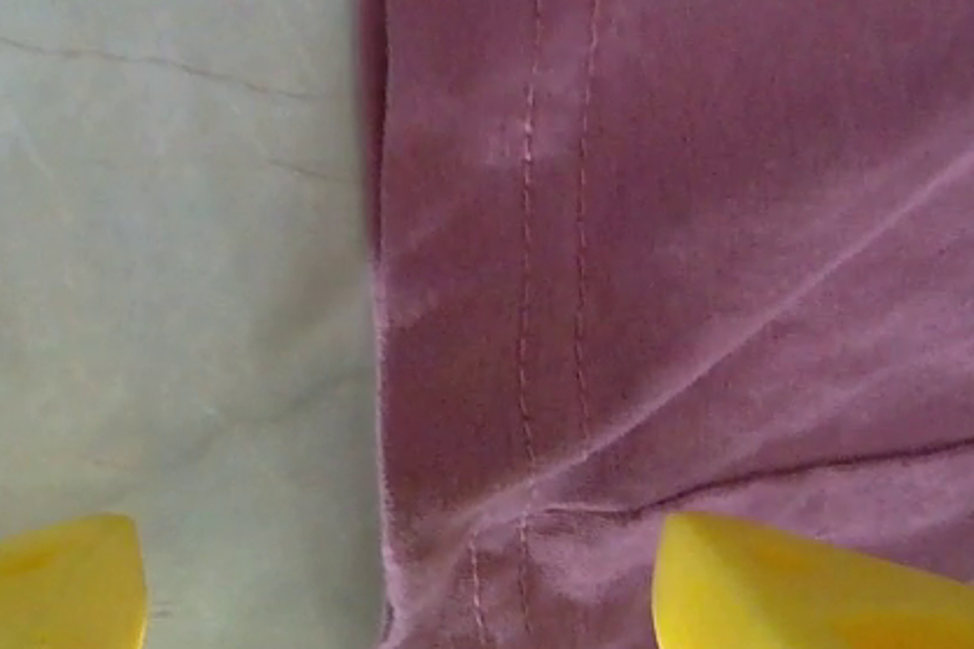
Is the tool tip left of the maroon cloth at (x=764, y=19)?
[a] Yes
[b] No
a

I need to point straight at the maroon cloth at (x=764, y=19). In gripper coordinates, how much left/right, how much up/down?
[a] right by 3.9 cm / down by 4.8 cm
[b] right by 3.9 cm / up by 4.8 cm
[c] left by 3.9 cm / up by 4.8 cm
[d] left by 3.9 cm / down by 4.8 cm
b

